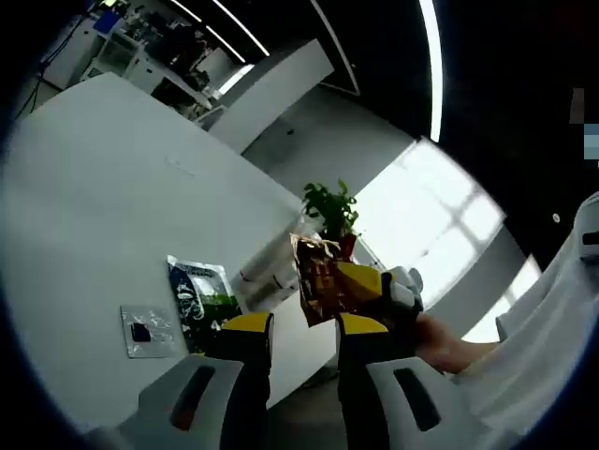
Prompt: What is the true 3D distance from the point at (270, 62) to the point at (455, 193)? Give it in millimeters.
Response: 3241 mm

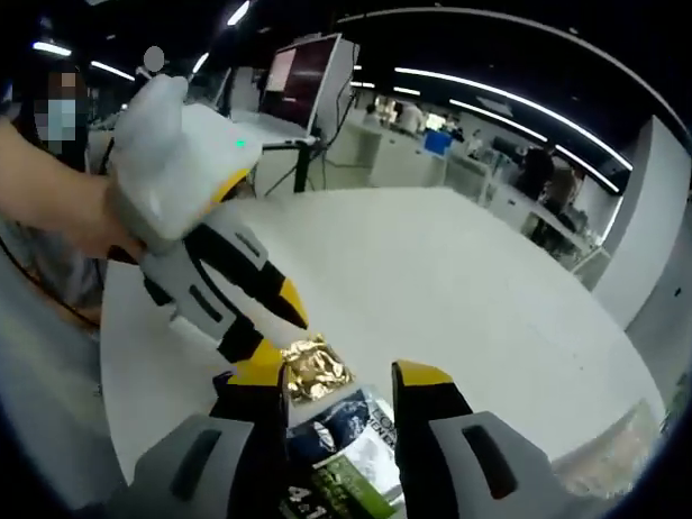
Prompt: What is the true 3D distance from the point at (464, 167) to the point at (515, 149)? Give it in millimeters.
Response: 3053 mm

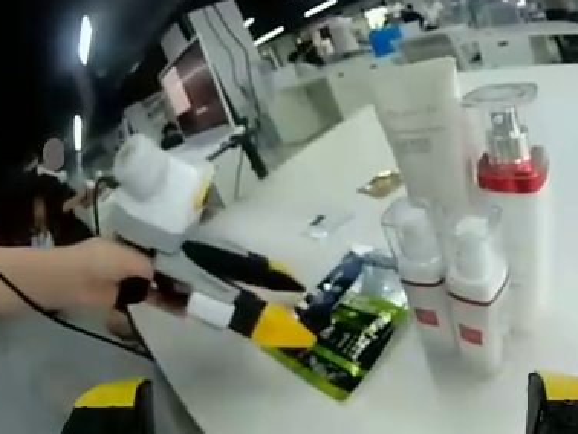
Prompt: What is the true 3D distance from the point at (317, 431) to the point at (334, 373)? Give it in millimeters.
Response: 51 mm

